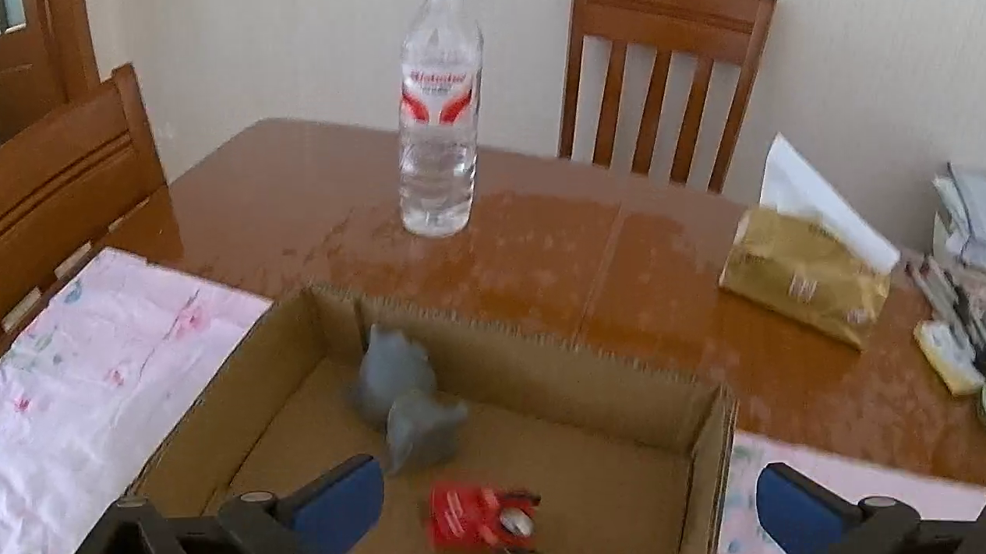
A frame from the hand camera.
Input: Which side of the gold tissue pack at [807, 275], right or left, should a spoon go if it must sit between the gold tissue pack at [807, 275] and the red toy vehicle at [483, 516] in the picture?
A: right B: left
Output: B: left
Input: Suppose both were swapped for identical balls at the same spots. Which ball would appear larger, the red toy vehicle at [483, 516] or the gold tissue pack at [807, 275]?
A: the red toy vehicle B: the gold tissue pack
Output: A: the red toy vehicle
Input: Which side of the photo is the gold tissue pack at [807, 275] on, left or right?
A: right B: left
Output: A: right
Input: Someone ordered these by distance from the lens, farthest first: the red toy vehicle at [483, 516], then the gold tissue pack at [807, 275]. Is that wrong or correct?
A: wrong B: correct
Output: A: wrong
